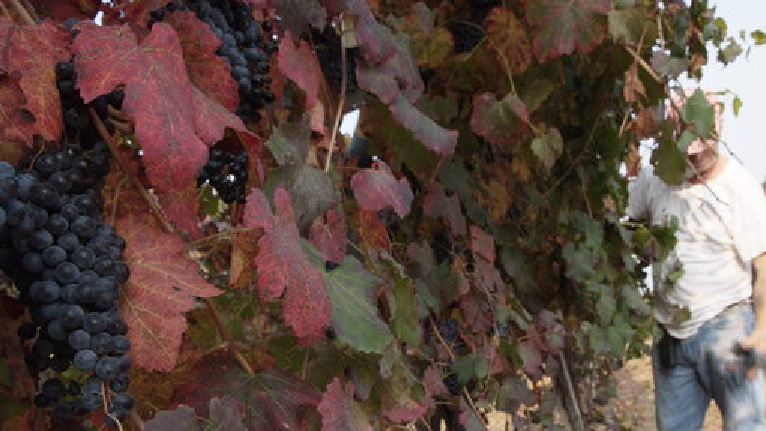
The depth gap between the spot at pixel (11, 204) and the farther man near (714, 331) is 2.1 meters.
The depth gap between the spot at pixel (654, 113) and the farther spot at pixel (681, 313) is 0.7 meters.
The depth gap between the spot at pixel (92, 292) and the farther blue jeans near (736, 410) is 2.0 meters.
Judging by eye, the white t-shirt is 3.6 meters from the camera.
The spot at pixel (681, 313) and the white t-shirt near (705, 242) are 0.3 meters apart.
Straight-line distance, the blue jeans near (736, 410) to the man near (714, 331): 0.3 meters.
